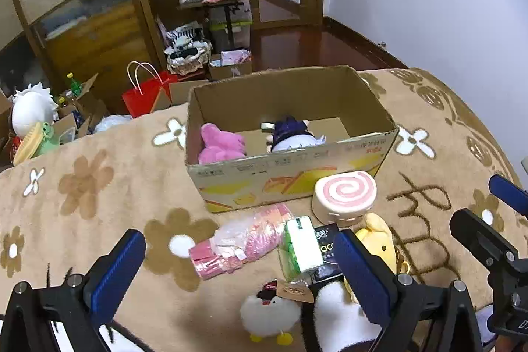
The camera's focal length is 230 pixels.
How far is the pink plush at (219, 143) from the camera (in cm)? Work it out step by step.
Physical span ≈ 5.5 cm
Opposite edges: (204, 143), (244, 143)
Apparent span = 244 - 204 = 40 px
Distance from the camera = focal length * physical span / apparent span = 230 * 5.5 / 40 = 31.6 cm
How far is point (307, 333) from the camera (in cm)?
19.7
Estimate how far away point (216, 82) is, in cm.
29.8
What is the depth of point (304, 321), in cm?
20.6
